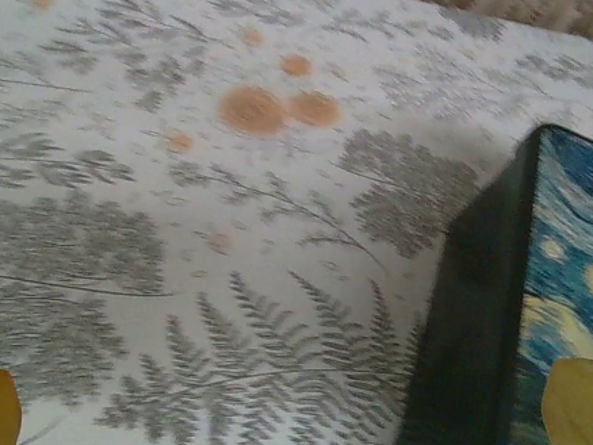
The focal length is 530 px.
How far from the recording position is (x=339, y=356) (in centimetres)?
25.4

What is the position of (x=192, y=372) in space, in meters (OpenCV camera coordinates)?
(-0.046, 0.066, 0.233)

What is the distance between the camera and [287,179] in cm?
30.2

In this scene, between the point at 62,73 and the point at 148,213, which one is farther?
the point at 62,73

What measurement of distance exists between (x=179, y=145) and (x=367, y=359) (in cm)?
15.3

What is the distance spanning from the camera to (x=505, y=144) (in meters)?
0.363

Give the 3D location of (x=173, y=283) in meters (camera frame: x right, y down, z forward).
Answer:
(-0.059, 0.029, 0.252)

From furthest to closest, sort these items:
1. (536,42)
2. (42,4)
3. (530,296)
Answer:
(536,42) > (42,4) > (530,296)

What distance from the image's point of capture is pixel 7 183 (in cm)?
25.6

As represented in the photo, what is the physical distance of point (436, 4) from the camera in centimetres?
45.1

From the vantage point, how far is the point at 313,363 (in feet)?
0.818

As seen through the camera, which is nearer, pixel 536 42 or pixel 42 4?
pixel 42 4

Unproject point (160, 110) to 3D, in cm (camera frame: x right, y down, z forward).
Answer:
(-8.0, -6.6, 30.4)

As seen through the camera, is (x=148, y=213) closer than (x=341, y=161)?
Yes

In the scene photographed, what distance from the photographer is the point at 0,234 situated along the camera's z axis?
242mm

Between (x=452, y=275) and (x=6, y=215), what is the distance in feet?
0.722

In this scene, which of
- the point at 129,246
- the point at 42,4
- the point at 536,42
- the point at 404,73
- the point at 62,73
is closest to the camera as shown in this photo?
the point at 129,246

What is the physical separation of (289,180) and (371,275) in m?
0.070

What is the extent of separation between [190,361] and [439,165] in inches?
7.75

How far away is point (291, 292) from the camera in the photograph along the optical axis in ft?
0.870

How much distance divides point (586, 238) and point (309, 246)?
0.128 metres

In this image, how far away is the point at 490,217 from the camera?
246 millimetres

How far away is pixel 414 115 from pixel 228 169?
0.139 m
